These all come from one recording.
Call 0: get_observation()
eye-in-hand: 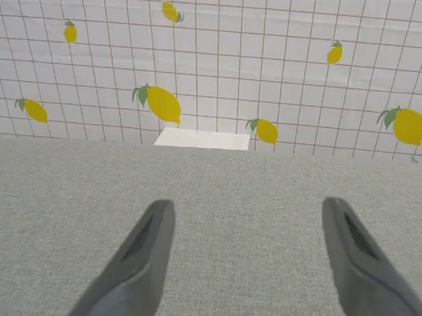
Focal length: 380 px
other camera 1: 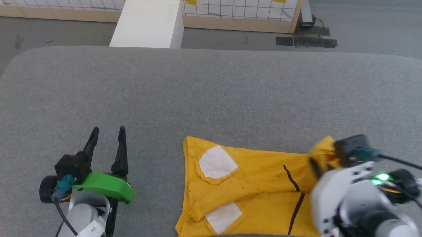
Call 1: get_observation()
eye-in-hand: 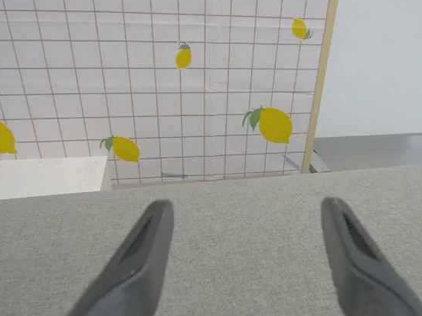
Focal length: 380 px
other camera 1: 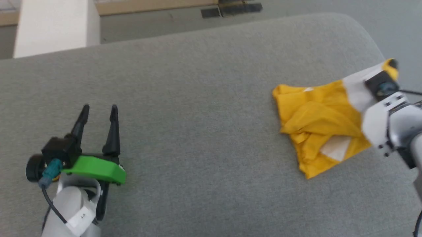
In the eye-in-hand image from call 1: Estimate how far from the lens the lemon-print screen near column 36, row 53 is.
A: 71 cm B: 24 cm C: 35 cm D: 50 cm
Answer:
A
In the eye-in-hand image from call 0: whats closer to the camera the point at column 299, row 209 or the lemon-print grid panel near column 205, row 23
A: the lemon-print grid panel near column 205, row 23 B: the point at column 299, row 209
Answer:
B
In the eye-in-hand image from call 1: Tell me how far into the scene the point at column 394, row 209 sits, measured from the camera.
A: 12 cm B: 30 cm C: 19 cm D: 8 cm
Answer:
B
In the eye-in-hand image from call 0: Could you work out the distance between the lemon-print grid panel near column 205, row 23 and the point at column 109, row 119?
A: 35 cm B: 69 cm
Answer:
A
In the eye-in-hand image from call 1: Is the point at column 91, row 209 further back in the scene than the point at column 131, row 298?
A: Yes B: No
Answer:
A
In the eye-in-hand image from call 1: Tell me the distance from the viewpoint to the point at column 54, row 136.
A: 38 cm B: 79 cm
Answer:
B
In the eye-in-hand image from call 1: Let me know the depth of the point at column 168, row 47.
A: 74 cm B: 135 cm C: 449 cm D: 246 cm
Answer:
A
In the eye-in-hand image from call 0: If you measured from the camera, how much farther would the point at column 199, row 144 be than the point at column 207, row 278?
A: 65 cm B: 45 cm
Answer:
A
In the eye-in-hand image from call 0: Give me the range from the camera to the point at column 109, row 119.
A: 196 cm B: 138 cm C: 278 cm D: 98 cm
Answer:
D
